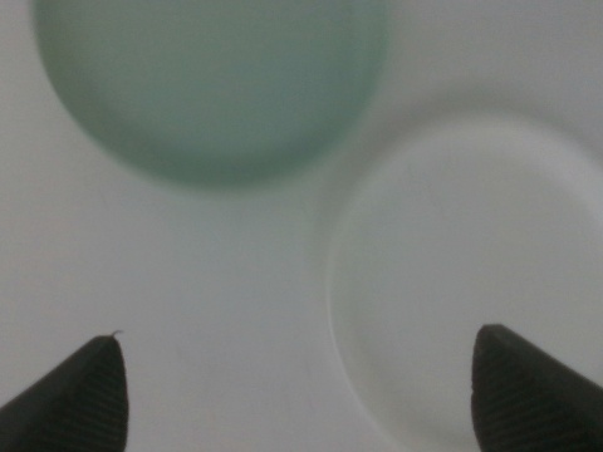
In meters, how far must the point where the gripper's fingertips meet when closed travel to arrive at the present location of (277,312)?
0.185

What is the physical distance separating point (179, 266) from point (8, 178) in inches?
3.88

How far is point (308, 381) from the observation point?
0.302m

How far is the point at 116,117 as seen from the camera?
0.987 feet

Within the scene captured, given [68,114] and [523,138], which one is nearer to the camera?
[68,114]

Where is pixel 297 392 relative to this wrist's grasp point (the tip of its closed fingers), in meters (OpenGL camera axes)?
(-0.002, -0.057, -0.181)

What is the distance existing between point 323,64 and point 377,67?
1.25 inches

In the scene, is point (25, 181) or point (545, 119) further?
point (545, 119)

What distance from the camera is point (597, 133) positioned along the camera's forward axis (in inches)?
13.49

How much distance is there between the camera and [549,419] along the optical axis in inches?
3.54

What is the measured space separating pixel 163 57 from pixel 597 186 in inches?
10.11

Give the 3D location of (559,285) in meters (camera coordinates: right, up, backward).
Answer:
(0.144, -0.033, -0.326)

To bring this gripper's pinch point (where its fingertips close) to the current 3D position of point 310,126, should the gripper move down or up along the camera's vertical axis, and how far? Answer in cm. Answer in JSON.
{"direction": "up", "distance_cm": 8.7}

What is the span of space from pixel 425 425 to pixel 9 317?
0.222 metres

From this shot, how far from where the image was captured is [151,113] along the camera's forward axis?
0.996 ft

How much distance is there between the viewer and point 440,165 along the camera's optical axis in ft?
1.066

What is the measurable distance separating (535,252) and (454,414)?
101 millimetres

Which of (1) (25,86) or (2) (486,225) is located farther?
(2) (486,225)

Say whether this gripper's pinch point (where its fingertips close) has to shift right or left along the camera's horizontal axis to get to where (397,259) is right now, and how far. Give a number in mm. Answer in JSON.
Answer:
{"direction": "right", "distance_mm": 53}

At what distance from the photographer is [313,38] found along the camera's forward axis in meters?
0.323

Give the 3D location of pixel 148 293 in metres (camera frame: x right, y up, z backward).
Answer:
(-0.080, -0.035, -0.295)

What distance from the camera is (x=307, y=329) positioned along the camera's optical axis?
0.304 meters

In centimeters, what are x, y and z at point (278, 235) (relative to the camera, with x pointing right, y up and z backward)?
(-1.3, -0.5, -30.7)

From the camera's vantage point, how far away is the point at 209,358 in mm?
296

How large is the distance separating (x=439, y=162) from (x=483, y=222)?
0.042 m
